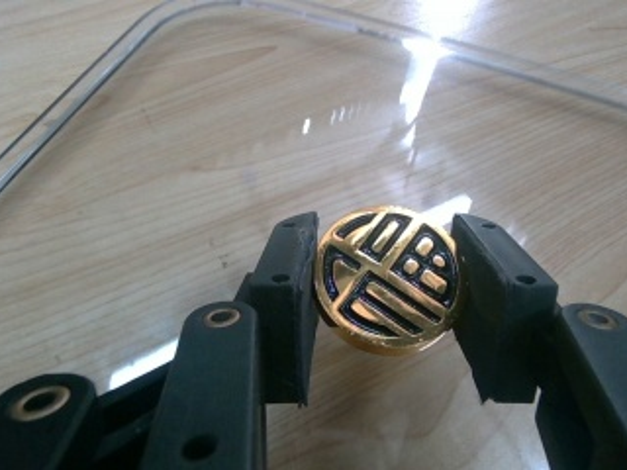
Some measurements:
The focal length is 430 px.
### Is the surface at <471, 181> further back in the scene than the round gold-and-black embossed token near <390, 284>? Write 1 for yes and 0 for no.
1

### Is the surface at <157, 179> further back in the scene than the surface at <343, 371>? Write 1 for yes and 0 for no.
1

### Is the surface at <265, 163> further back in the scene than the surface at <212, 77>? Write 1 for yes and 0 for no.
0

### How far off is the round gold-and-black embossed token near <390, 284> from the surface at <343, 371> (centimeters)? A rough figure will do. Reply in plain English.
approx 4 cm

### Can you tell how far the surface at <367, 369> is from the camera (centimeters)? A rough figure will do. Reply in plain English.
Approximately 12 cm.

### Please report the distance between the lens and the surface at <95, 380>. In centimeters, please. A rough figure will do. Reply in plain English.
12 cm.

